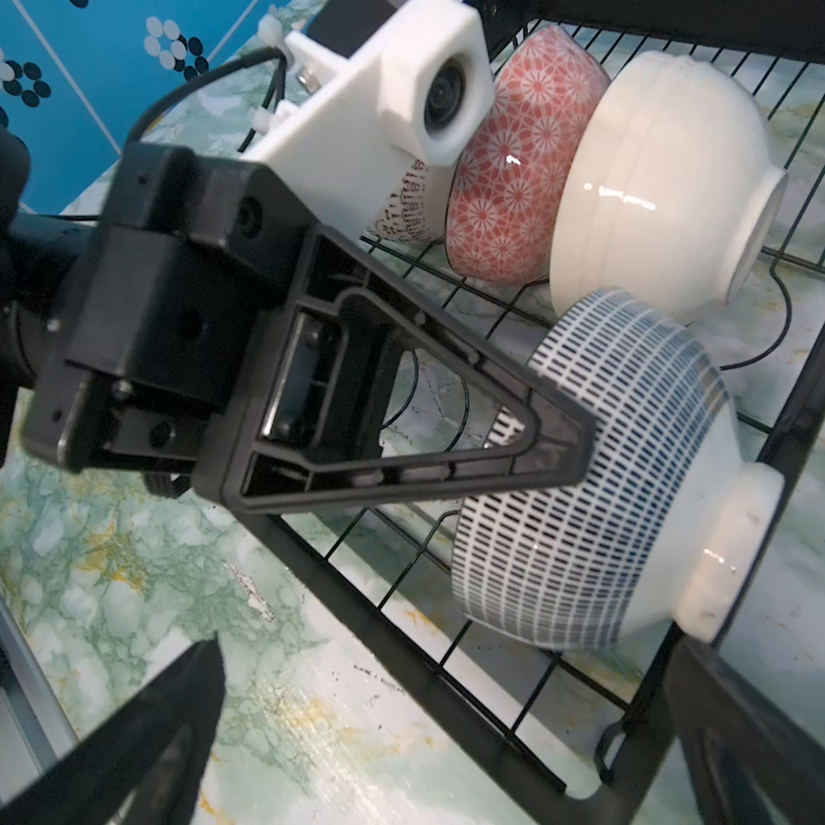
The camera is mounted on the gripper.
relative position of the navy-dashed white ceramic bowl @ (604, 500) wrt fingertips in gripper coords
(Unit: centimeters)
right: 4.3, up: 1.4, forward: 3.3
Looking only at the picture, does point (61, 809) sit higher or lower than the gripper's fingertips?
lower
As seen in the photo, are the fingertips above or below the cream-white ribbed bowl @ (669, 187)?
below
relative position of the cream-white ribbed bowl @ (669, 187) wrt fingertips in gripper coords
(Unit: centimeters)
right: 8.7, up: 7.8, forward: 12.6
